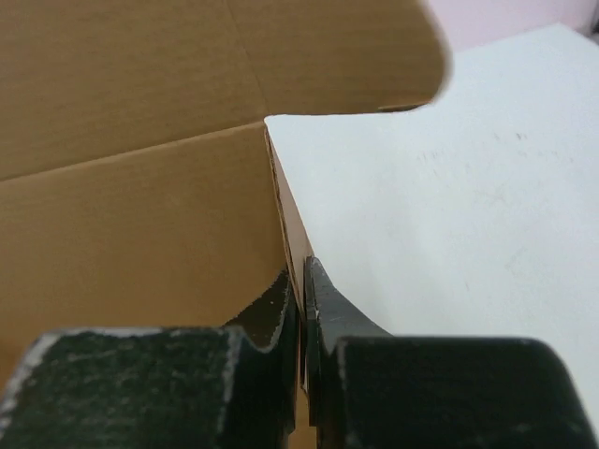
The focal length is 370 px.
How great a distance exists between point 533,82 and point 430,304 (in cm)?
35.7

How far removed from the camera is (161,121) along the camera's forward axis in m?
0.147

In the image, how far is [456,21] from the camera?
1.806ft

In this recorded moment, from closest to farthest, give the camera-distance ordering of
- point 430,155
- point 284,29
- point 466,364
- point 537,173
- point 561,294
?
point 466,364, point 284,29, point 561,294, point 537,173, point 430,155

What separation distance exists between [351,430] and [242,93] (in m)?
0.129

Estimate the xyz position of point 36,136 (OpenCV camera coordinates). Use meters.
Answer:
(-0.106, -0.035, 0.151)

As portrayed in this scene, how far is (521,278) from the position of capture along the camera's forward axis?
296 millimetres

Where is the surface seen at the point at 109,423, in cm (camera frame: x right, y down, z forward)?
(-1.6, 1.7, 3.1)

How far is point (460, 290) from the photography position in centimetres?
30.1

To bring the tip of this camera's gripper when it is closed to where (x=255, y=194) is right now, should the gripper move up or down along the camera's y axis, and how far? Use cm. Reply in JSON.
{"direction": "up", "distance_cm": 3.0}

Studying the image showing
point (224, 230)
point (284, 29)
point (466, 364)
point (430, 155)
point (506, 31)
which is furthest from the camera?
point (506, 31)

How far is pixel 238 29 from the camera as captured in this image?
0.412 ft

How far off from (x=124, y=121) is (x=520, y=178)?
0.359m

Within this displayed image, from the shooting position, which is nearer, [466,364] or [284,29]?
[466,364]

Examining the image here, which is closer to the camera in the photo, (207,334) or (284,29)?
(207,334)

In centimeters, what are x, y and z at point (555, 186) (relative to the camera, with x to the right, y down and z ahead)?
(24.3, -3.4, 34.8)

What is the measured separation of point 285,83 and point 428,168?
29.9 centimetres

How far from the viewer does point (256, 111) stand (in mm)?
144

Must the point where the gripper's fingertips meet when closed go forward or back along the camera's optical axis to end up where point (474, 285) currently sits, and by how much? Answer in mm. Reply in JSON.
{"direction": "forward", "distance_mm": 152}

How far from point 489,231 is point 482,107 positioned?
20.5 cm

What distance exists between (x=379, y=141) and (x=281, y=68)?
340 millimetres

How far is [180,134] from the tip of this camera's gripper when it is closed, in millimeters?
70

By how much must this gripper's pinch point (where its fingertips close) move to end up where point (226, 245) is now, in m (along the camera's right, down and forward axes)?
(-0.034, -0.006, 0.031)

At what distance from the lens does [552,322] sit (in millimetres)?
270

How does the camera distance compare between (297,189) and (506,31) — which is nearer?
(297,189)

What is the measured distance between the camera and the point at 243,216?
0.171 meters

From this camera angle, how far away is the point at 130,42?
13.0 cm
